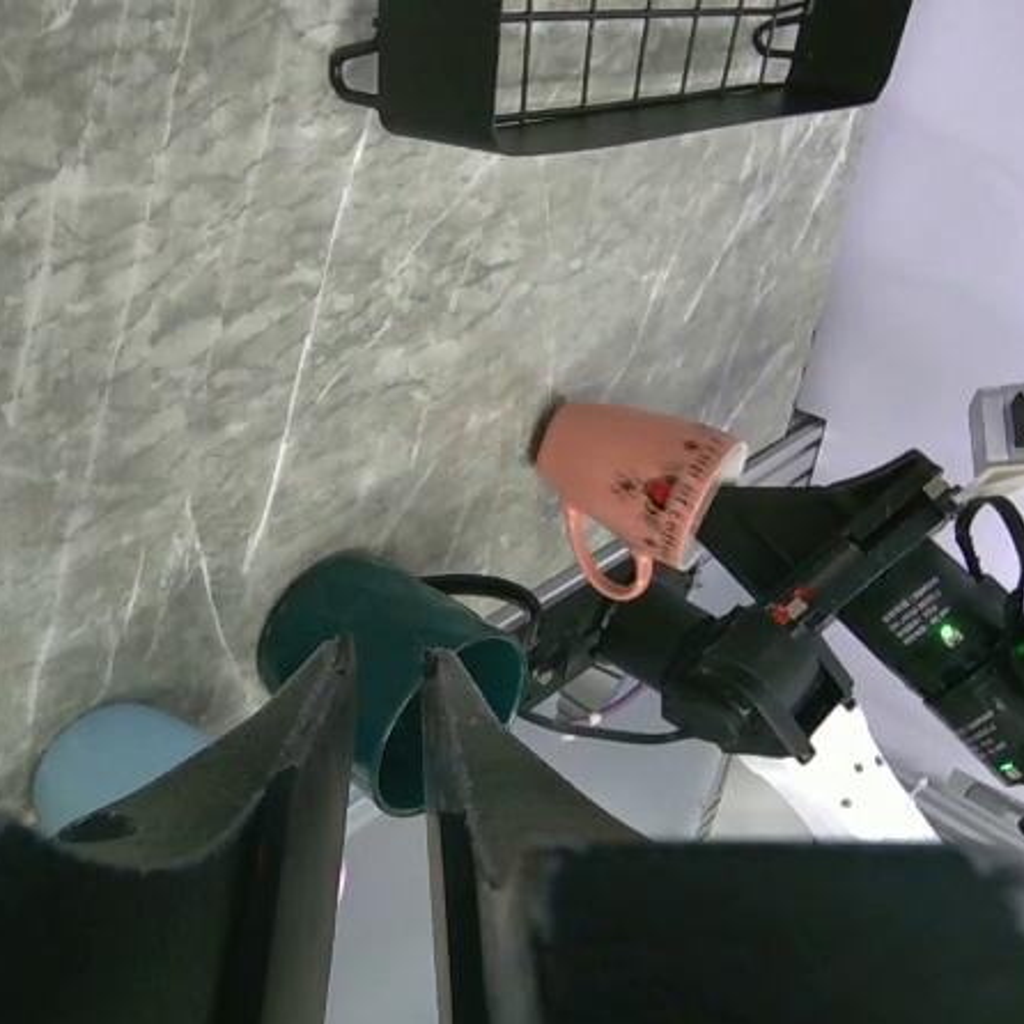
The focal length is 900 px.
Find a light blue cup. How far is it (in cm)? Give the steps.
Position in the image: (118, 758)
Edges: (33, 795), (173, 717)
Span in the image = sqrt((173 - 33)^2 + (795 - 717)^2) = 160 px
Real span: about 5.8 cm
Distance from the camera = focal length * real span / span in the image = 900 * 5.8 / 160 = 32.6 cm
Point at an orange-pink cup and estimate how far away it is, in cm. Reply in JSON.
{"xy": [634, 471], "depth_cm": 43.2}
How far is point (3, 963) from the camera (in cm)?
3.4
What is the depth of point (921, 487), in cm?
39.8
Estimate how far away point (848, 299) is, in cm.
70.0
